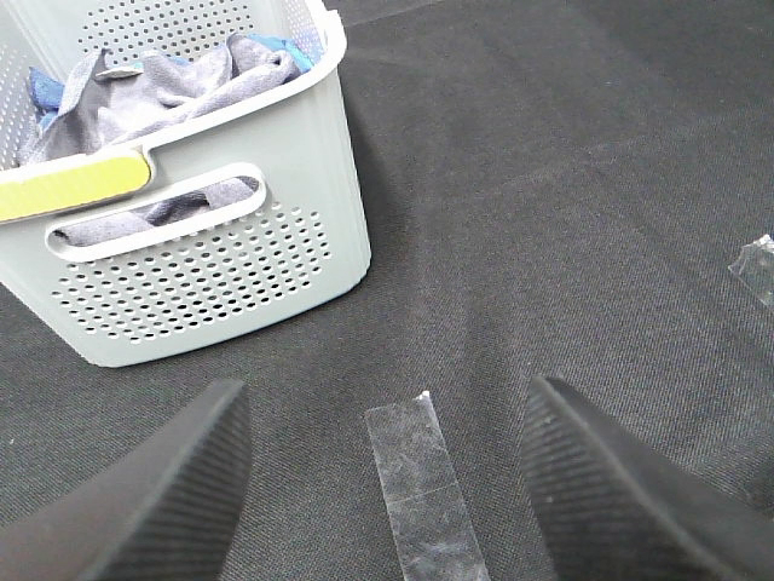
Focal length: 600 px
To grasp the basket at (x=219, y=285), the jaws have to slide left.
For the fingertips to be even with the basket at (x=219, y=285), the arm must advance 26.3 centimeters.
